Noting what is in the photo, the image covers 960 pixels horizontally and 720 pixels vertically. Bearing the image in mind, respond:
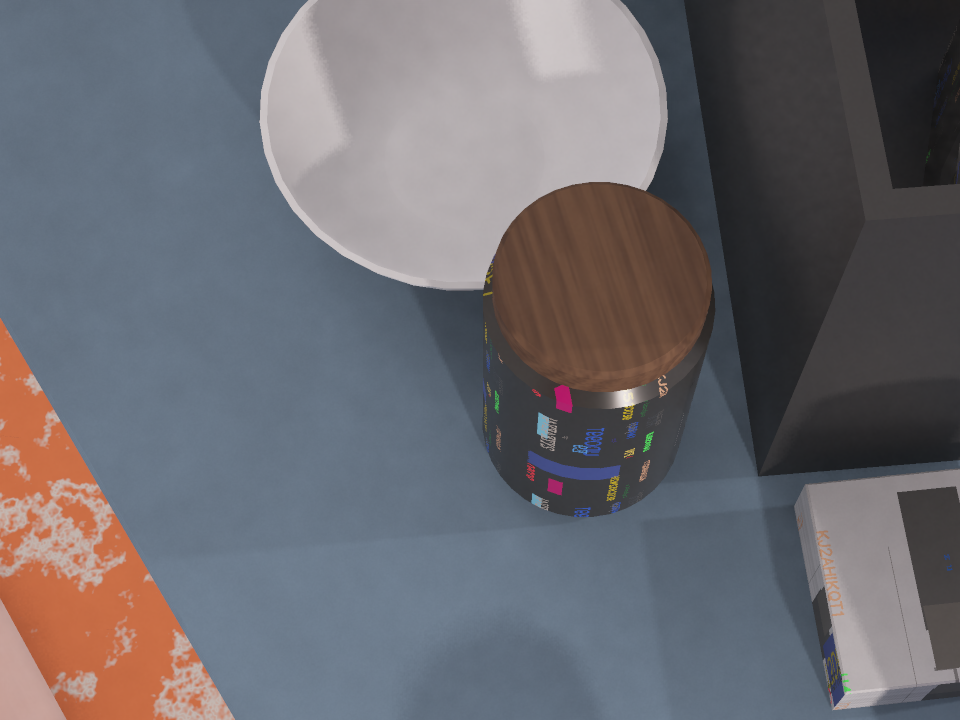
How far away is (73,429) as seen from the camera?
72.9 cm

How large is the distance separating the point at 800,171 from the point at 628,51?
17.7 centimetres

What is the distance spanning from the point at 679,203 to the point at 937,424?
6.12 inches

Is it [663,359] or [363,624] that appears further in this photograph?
[363,624]

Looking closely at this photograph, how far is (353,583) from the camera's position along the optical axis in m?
0.703

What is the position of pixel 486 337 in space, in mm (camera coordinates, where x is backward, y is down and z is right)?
(-621, -8, 2)

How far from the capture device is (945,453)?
714mm

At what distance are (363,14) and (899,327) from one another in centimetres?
29.7

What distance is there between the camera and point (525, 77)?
78.8 cm

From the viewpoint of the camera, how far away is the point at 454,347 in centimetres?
74.3

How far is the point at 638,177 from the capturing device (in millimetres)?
731

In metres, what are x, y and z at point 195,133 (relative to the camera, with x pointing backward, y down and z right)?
(-0.784, -0.100, -0.125)

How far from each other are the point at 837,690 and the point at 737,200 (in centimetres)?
19.7

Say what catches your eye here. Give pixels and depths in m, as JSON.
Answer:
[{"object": "jar", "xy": [593, 346], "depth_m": 0.589}]

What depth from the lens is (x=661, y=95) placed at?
736 mm

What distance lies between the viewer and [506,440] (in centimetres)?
67.1

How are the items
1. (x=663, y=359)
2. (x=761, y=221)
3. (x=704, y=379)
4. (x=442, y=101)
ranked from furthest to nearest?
1. (x=442, y=101)
2. (x=704, y=379)
3. (x=761, y=221)
4. (x=663, y=359)

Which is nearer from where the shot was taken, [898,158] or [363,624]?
[363,624]
